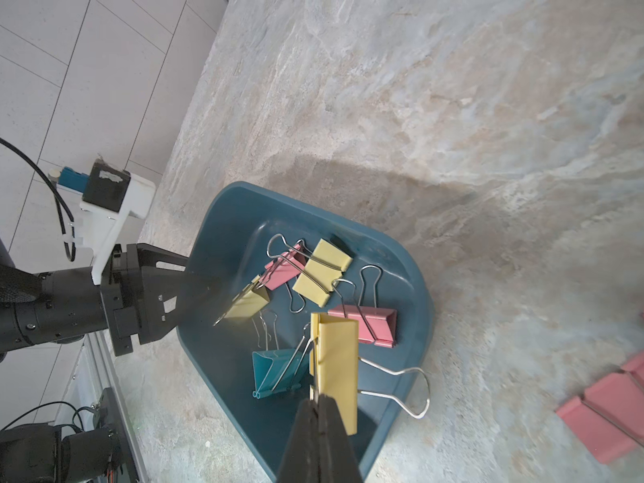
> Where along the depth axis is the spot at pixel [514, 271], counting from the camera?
0.174 m
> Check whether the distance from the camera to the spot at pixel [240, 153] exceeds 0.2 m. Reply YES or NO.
YES
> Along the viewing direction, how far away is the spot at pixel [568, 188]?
0.168 m
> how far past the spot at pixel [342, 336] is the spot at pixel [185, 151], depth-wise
0.389 m
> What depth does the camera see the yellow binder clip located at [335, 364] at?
0.119 m
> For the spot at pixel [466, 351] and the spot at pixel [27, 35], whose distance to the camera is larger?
The spot at pixel [27, 35]
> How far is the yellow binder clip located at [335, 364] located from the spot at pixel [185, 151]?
0.515 m
